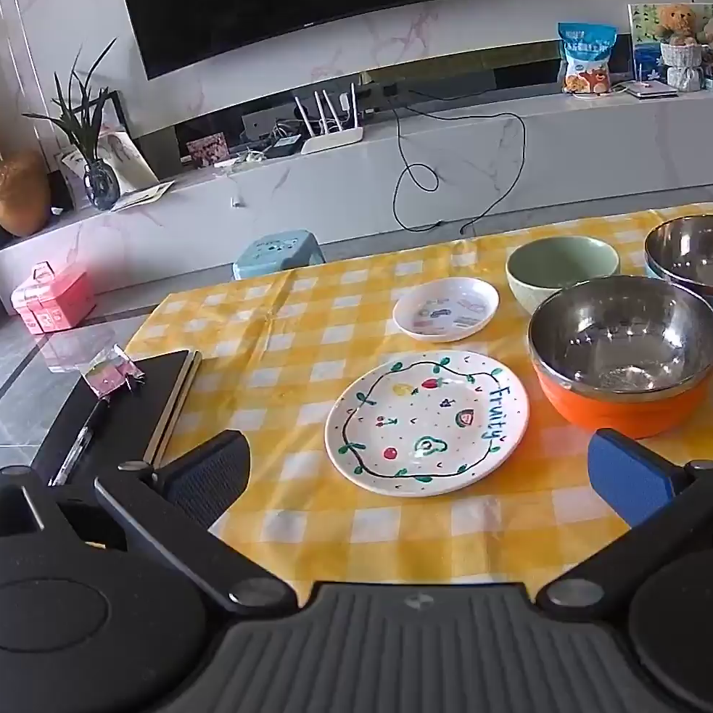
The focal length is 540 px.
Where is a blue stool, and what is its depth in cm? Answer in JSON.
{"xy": [278, 252], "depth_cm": 145.8}
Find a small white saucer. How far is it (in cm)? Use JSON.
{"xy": [447, 310], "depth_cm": 54.0}
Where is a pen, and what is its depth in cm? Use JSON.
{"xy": [82, 441], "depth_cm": 41.6}
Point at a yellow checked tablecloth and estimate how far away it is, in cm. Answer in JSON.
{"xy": [307, 329], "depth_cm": 56.4}
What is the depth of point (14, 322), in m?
1.959
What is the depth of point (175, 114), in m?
1.847
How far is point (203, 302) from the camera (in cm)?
67.2
